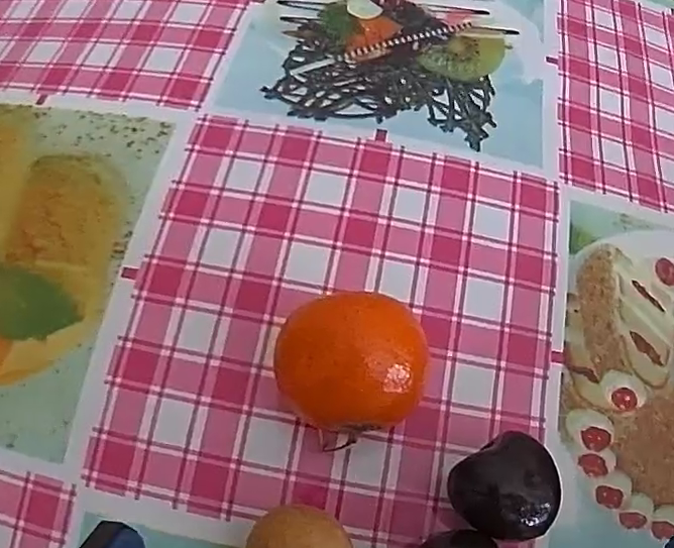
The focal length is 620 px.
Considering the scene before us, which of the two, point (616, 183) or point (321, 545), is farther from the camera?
point (616, 183)

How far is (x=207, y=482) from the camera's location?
0.149 metres

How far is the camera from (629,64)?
0.747 ft

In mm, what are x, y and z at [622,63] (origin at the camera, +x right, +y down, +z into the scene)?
(115, -91, 227)

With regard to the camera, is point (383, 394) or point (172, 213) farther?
point (172, 213)

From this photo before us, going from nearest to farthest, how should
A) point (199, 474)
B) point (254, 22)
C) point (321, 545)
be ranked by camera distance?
point (321, 545)
point (199, 474)
point (254, 22)

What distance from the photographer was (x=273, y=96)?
0.673 ft

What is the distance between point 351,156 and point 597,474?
4.78 inches

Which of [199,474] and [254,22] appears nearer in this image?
[199,474]

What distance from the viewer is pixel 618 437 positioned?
160mm

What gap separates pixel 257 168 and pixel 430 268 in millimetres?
62

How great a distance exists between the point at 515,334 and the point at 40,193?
0.154 meters

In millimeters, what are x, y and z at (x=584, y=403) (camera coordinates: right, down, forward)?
(71, 36, 165)

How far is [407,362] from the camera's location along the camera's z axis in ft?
0.448

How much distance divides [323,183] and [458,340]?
63mm

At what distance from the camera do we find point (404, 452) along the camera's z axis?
0.156 m

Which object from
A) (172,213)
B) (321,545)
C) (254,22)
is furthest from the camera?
(254,22)

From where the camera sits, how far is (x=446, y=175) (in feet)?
0.635

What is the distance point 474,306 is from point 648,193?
0.273ft

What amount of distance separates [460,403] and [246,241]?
0.076 metres

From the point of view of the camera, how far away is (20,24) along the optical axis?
221 mm

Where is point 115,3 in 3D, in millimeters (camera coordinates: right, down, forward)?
(-91, -111, 224)

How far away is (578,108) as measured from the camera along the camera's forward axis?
0.705 ft
